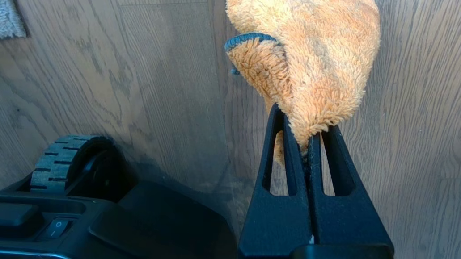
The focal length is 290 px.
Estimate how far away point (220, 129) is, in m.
0.490
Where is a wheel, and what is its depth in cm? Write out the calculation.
Pixel: (63, 165)
Endpoints: (54, 142), (80, 179)
Size in pixels = √((80 − 54)² + (179 − 142)²) = 45 px
Actual size ≈ 6.7 cm
Distance from the camera = focal length × actual size ÷ size in pixels = 290 × 6.7 ÷ 45 = 43.2 cm
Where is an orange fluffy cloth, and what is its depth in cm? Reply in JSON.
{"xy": [303, 9], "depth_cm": 16.3}
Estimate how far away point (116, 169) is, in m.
0.514
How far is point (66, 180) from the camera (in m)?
0.397
